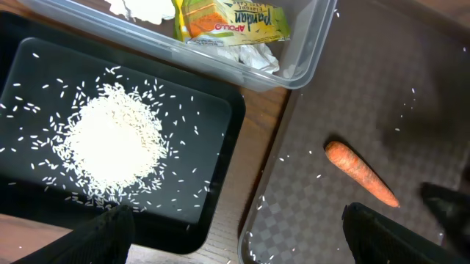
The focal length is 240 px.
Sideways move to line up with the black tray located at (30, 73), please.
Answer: 9.1 in left
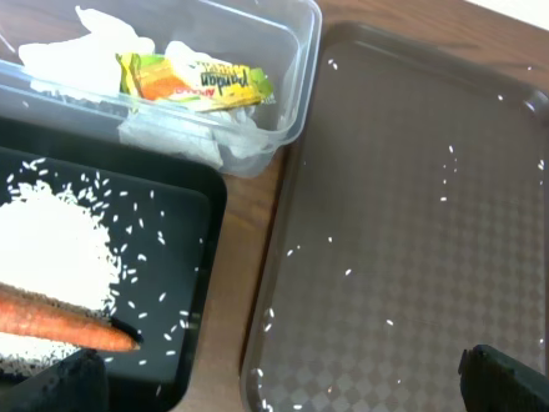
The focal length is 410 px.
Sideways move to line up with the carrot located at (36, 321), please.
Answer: 6.7 in left
